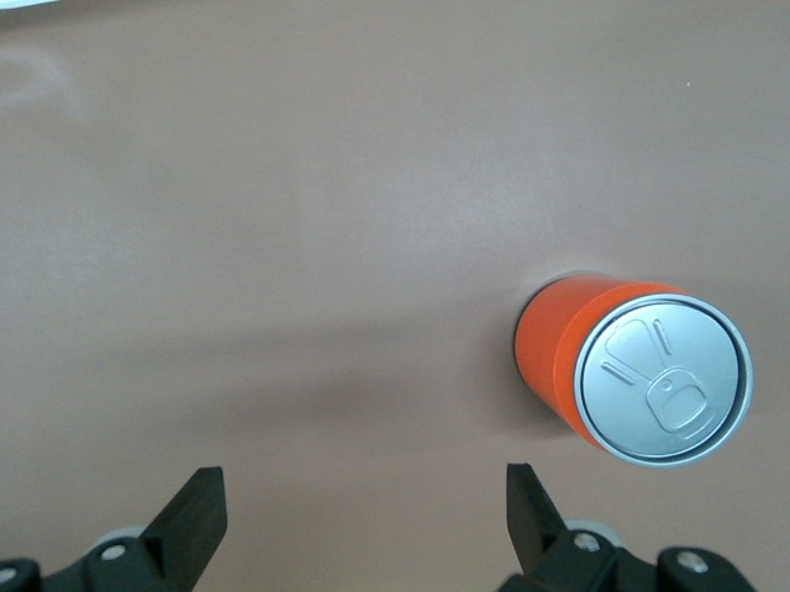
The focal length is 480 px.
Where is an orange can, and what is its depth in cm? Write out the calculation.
Position in the image: (637, 363)
Opposite edges: (593, 444), (672, 286)
Apparent size = sqrt((672 - 593)**2 + (444 - 286)**2) = 177 px
Physical size ~ 16.5 cm
Depth = focal length * physical size / apparent size = 480 * 16.5 / 177 = 44.7 cm
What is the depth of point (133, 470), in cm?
66.6
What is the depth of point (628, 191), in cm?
62.4
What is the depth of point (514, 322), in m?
0.64
